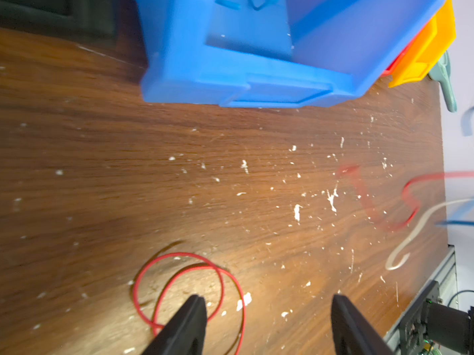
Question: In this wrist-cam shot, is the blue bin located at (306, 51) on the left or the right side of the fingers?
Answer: right

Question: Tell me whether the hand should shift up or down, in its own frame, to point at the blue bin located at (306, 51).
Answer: up

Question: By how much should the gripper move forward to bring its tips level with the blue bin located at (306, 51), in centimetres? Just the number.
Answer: 15.7

